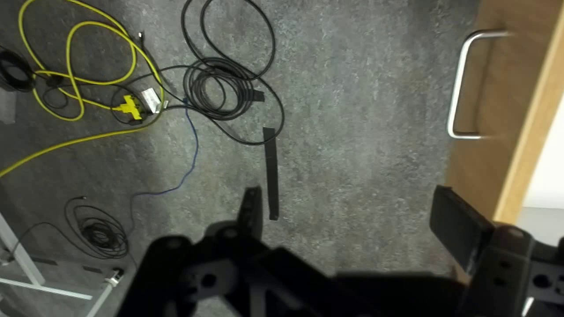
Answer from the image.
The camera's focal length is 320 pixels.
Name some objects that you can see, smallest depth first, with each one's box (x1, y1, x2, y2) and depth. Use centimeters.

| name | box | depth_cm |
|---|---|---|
| wooden drawer | [446, 0, 564, 224] | 25.7 |
| black tape strip | [246, 89, 265, 102] | 119.3 |
| coiled black cable | [183, 58, 254, 121] | 119.8 |
| black tape strip | [263, 127, 279, 221] | 130.7 |
| coiled black cable | [11, 196, 137, 268] | 185.0 |
| white metal frame | [0, 213, 122, 317] | 197.2 |

